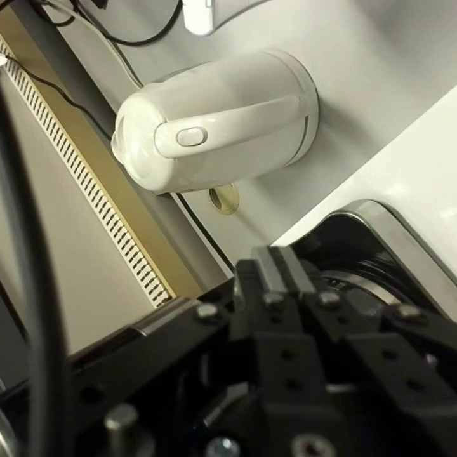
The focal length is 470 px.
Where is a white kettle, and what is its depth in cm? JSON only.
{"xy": [214, 125], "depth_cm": 44.8}
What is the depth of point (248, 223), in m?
0.771
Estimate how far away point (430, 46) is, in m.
0.503
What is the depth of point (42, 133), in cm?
85.9
